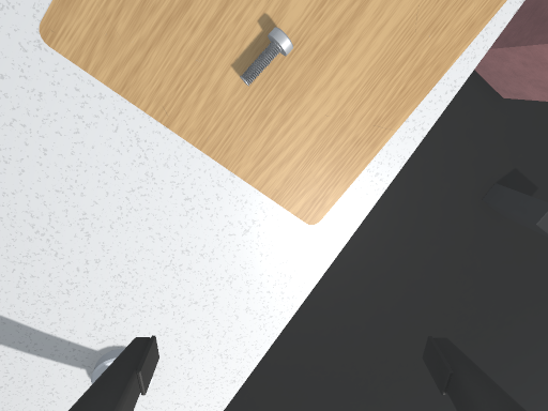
Input: Range to the bolt near 268,55 in inches? Return JSON.
Output: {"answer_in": 14.2}
Input: Quick one: the point at 232,57 nearer the lens than the point at 502,232? Return JSON.
Output: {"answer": true}
Input: I'd like to know the distance between the bolt near 268,55 and the point at 232,57. Use inches. Return JSON.
Output: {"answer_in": 1.7}
